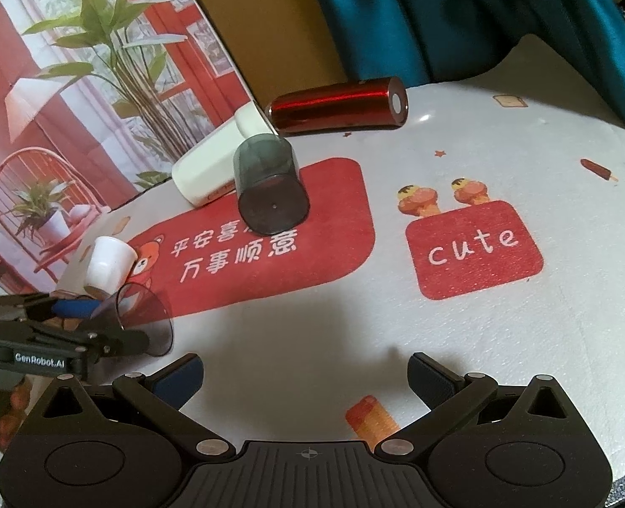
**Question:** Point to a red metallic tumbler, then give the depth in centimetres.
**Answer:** (337,105), 36 centimeters

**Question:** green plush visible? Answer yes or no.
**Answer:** No.

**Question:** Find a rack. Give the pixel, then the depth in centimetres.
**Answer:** I don't see any rack in this image.

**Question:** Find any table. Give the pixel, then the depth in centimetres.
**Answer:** (510,345), 16 centimeters

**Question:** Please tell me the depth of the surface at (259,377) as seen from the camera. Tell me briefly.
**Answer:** About 20 centimeters from the camera.

